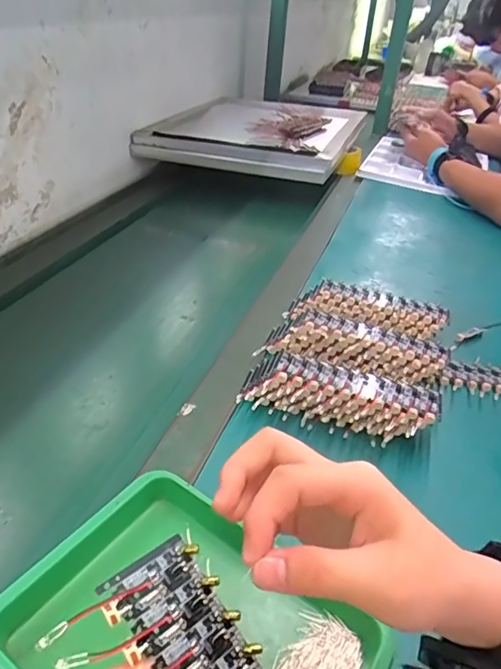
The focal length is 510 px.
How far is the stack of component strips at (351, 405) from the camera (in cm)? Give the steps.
Edge pixels: (246, 378), (433, 423)
Actual span: about 19.3 cm
Apparent span = sqrt((433 - 246)^2 + (423 - 378)^2) = 192 px
Depth = focal length * actual span / apparent span = 510 * 19.3 / 192 = 51.3 cm
